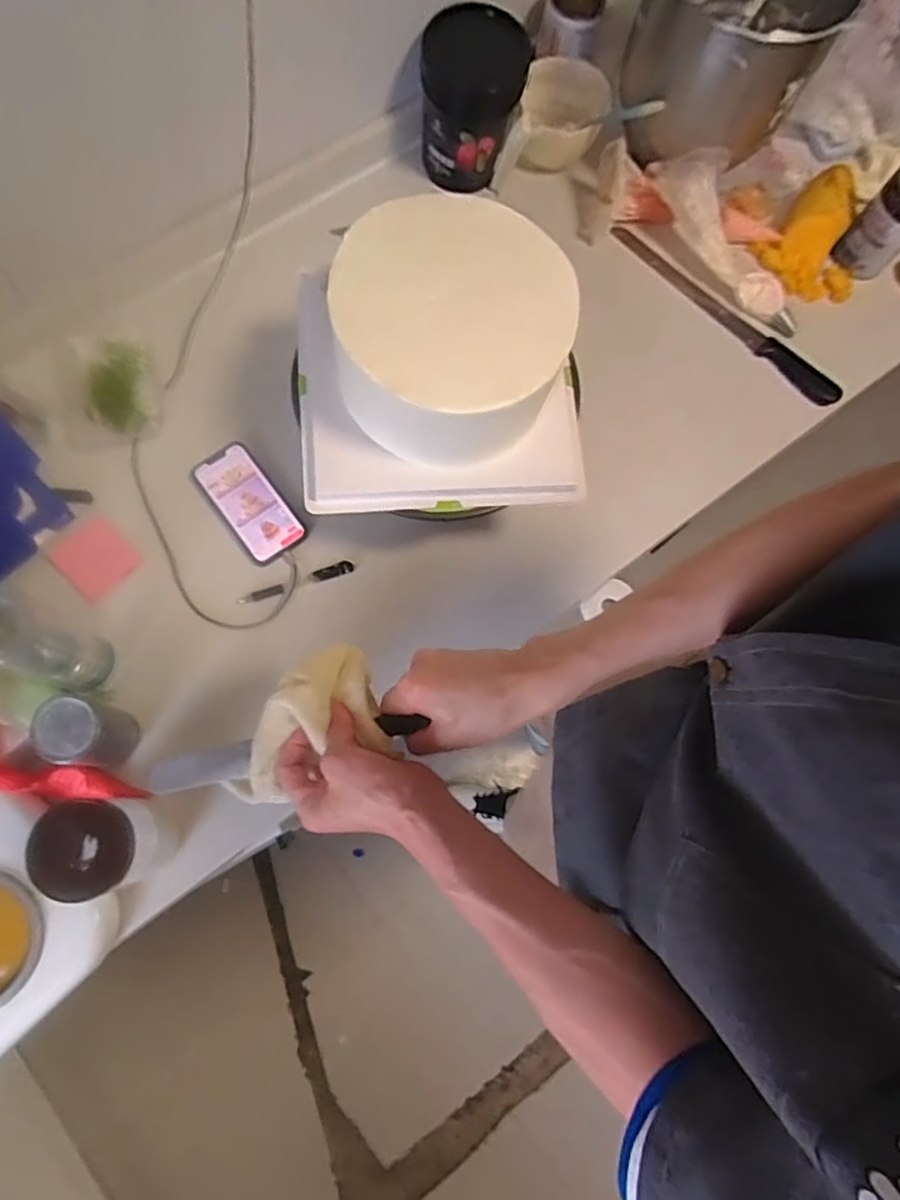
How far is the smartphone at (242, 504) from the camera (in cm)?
71.9
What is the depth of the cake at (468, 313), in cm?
54.7
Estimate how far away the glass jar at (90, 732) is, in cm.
61.1
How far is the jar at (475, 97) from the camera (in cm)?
76.7
